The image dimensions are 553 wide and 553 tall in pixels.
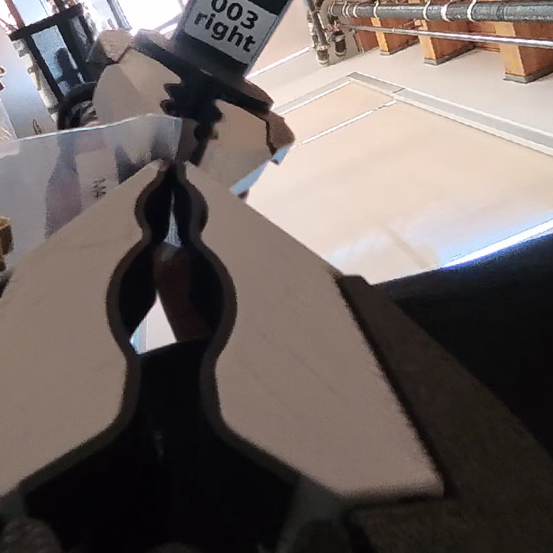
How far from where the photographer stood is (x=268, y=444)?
7.2 centimetres

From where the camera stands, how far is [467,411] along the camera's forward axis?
0.080m

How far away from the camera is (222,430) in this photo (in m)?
0.072

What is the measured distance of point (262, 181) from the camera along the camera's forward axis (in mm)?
4251

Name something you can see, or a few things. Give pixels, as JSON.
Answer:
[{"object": "small clear plastic bag", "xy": [61, 180]}]

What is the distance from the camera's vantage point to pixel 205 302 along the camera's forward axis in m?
0.105
